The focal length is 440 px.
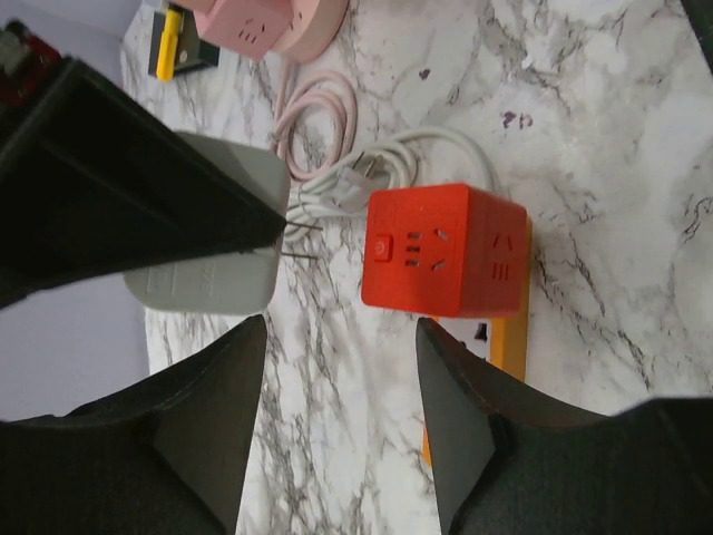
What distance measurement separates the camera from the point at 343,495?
0.361 metres

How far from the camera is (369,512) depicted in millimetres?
341

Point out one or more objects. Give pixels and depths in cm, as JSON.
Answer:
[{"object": "orange power strip", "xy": [513, 334], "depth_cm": 24.3}]

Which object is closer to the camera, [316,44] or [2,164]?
[2,164]

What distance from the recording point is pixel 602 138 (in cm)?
23.1

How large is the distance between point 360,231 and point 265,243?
0.642 feet

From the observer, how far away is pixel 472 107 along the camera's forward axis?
28.5cm

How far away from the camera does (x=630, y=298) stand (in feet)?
0.723

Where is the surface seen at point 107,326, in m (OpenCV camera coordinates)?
(-0.379, 0.080, 0.650)

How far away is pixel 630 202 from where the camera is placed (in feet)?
0.726

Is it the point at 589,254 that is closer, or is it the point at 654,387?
the point at 654,387

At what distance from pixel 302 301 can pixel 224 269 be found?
24.2 centimetres

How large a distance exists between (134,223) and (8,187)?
32 millimetres

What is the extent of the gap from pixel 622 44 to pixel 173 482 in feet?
0.899

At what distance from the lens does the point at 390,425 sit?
1.075ft

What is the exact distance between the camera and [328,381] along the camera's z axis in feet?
1.235

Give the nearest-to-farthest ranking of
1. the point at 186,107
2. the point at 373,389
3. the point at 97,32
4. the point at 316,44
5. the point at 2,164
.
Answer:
the point at 2,164 → the point at 373,389 → the point at 316,44 → the point at 186,107 → the point at 97,32

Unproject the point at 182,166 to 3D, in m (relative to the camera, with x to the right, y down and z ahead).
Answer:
(-0.058, -0.035, 0.141)
